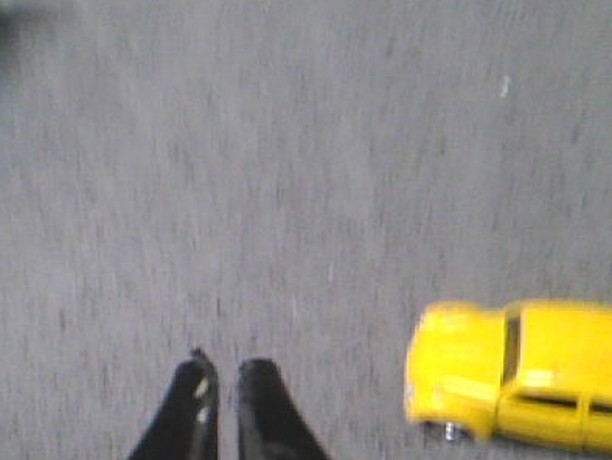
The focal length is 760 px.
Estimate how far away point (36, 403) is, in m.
0.337
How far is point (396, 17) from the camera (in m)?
0.445
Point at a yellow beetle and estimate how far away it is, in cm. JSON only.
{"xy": [587, 376], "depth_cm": 24.1}
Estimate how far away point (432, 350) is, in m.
0.274
